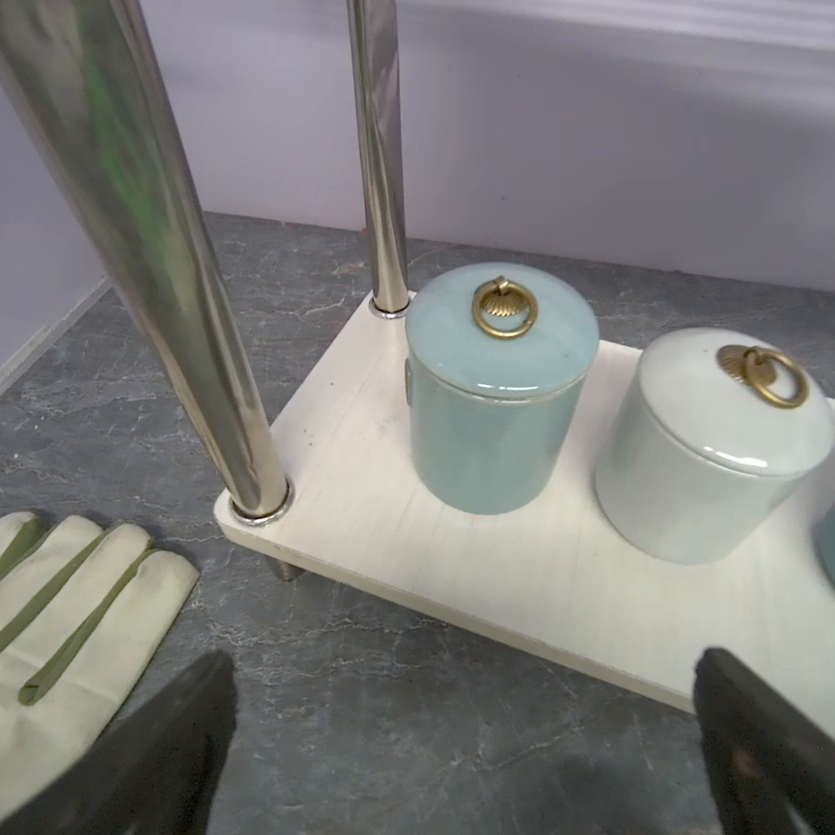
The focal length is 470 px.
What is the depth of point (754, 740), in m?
0.076
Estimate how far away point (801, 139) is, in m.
0.441
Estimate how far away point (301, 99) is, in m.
0.462
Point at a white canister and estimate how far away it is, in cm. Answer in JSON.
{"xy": [724, 424], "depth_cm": 17.1}
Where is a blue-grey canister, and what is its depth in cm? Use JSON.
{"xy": [501, 325], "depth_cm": 18.1}
